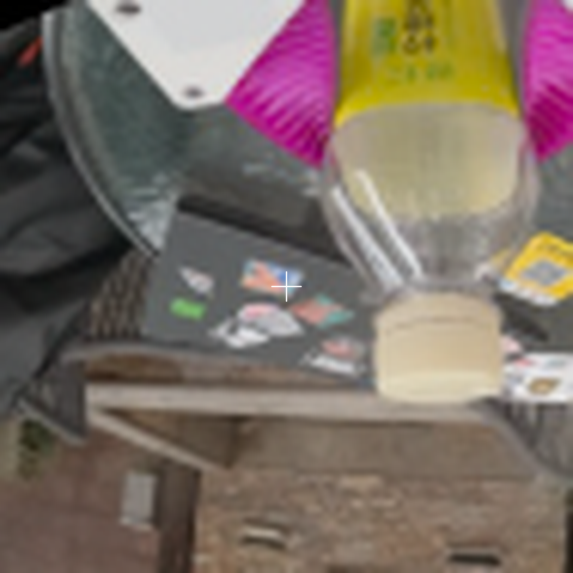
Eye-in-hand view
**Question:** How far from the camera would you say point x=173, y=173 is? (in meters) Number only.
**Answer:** 0.38

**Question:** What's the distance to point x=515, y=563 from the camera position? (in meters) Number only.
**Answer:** 2.65

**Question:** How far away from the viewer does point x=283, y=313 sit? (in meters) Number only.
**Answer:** 0.49

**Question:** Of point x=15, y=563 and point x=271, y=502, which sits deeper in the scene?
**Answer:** point x=15, y=563

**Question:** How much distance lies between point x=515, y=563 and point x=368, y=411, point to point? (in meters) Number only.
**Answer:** 1.82

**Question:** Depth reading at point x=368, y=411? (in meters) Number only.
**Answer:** 1.78

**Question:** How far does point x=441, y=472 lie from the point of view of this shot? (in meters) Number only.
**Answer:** 3.09

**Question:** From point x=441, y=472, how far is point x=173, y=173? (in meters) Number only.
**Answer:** 3.16

